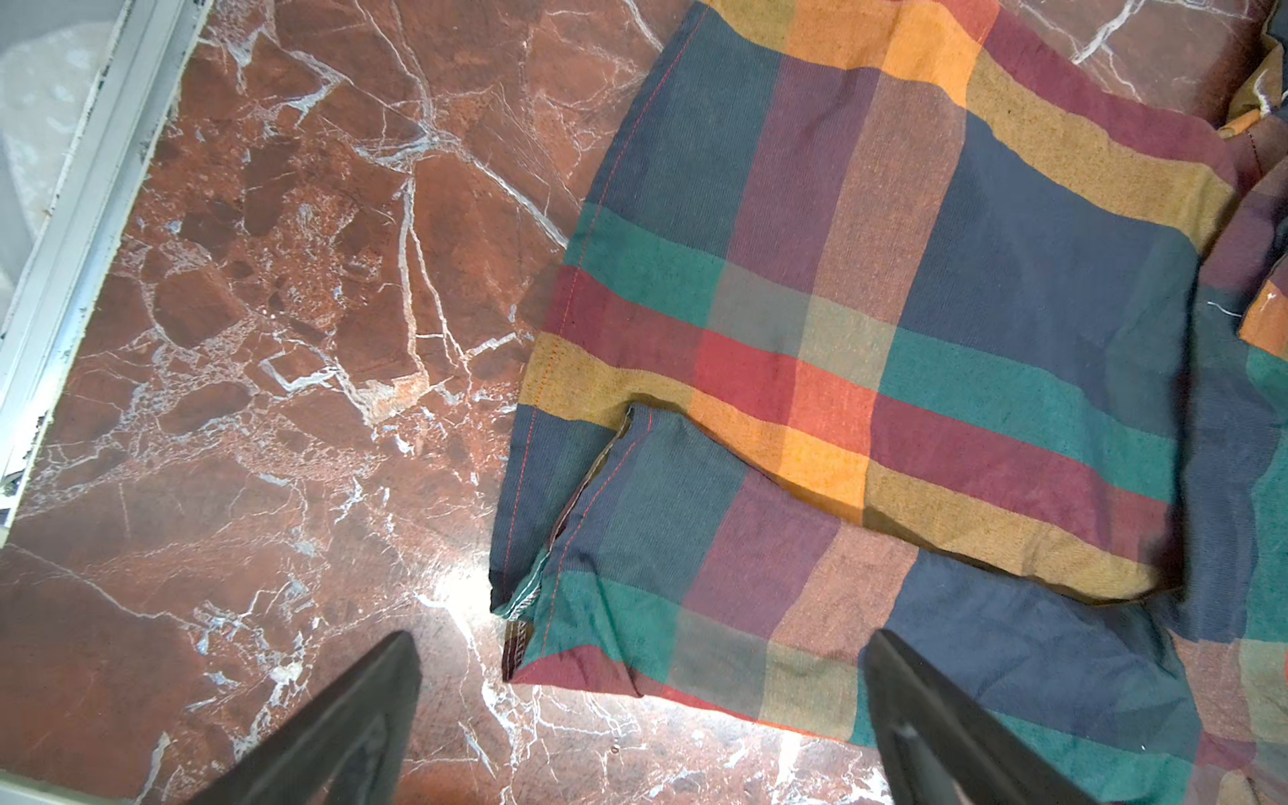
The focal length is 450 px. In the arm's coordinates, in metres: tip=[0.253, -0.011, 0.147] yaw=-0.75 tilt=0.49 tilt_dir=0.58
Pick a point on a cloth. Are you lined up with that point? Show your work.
Cloth: at (887, 294)
Spot straight below the gripper: (603, 513)
Gap right in the picture ≈ 0.156 m
Gap up in the picture ≈ 0.107 m
Picture right, in the arm's axes = (cos(yaw), sin(yaw)) = (cos(-0.75), sin(-0.75)) = (0.732, -0.682)
Picture up, in the arm's axes = (-sin(yaw), cos(yaw)) = (0.682, 0.732)
Move = gap right × picture right + gap up × picture up = 0.156 × (0.732, -0.682) + 0.107 × (0.682, 0.732) = (0.187, -0.028) m
Goal = tip + move = (0.253, -0.011) + (0.187, -0.028) = (0.440, -0.039) m
Distance to move = √(0.187² + (-0.028)²) = 0.189 m
Lined up (within 0.02 m)? 0.189 ≥ 0.02, so no
